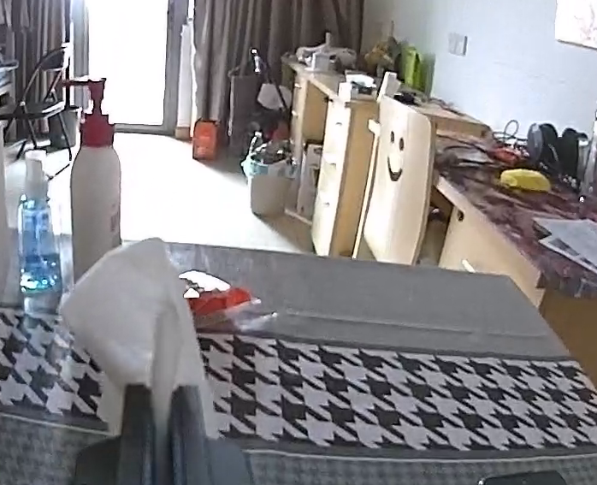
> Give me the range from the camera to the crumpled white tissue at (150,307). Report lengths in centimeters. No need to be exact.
The estimated depth of the crumpled white tissue at (150,307) from the camera is 12 cm.
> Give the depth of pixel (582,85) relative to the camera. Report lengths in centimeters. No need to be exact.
Looking through the camera, pixel (582,85) is about 133 cm away.
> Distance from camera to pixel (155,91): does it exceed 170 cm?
Yep.
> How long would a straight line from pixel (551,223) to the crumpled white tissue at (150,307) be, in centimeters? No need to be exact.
Pixel (551,223) and the crumpled white tissue at (150,307) sit about 92 cm from each other.
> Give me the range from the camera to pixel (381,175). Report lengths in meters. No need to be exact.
Measured from the camera, pixel (381,175) is 1.35 m away.
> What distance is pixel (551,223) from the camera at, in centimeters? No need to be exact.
The distance between the lens and pixel (551,223) is 89 cm.
